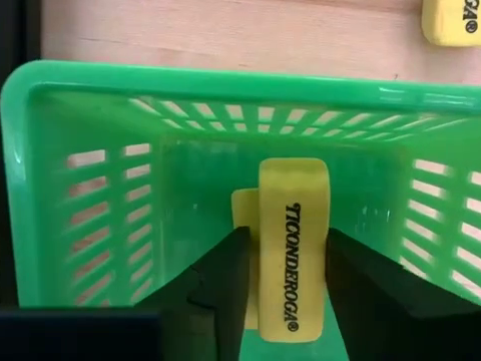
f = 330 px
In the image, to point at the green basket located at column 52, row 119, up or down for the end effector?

Up

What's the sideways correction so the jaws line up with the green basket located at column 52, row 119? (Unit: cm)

5.1 centimeters left

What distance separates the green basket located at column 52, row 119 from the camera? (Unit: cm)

Roughly 6.5 centimeters

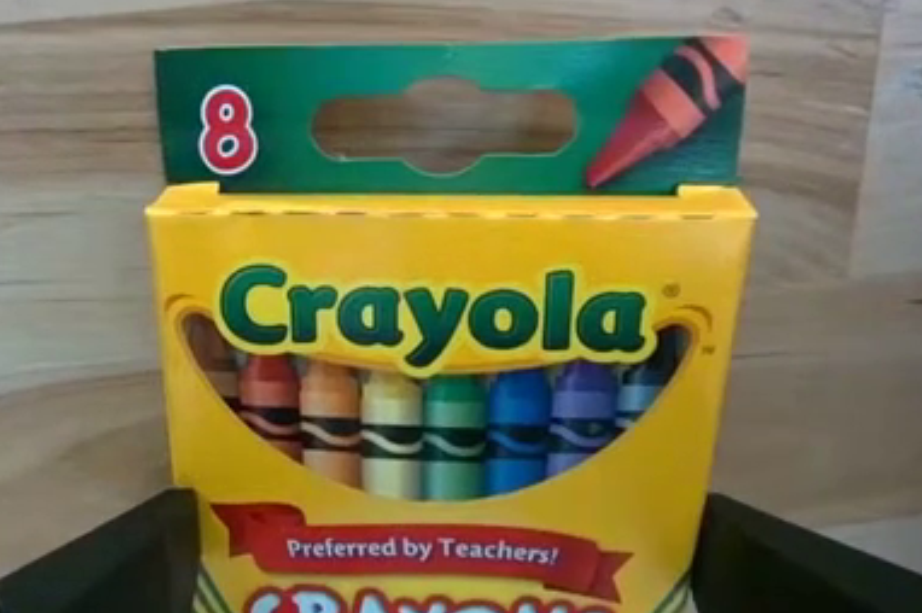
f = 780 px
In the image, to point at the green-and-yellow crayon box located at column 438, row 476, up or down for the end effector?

Up

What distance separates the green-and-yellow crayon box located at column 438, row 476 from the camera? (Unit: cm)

Roughly 9.7 centimeters

